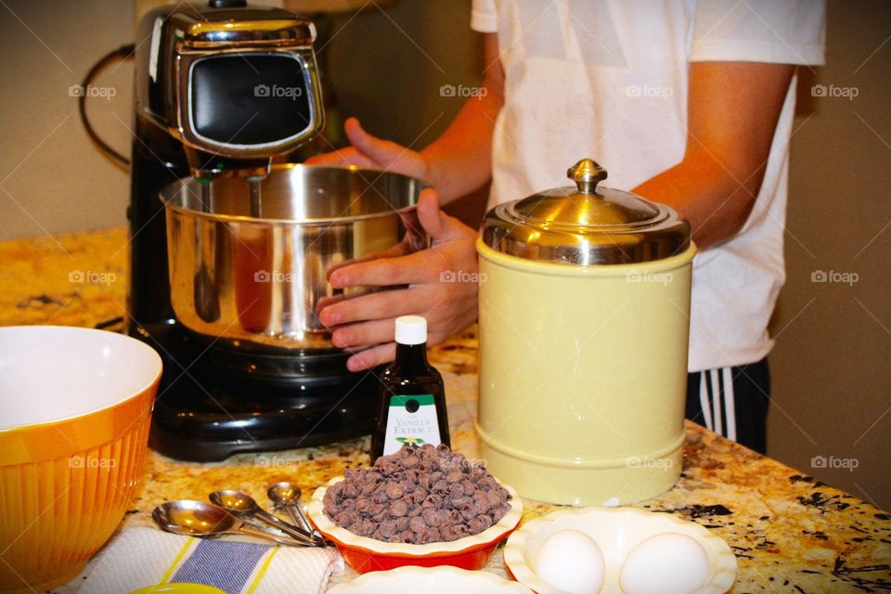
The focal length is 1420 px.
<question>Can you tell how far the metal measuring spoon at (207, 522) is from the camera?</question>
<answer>It's about 1.030 m away.</answer>
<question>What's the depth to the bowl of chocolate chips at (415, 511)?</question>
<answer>Approximately 0.969 m.</answer>
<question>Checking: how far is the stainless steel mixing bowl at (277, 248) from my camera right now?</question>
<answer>About 1.119 m from the camera.</answer>
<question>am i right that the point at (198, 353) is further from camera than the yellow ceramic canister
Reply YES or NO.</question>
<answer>YES</answer>
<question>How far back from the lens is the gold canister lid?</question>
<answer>Roughly 1.034 m from the viewpoint.</answer>
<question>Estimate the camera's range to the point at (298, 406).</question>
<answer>1.158 m.</answer>
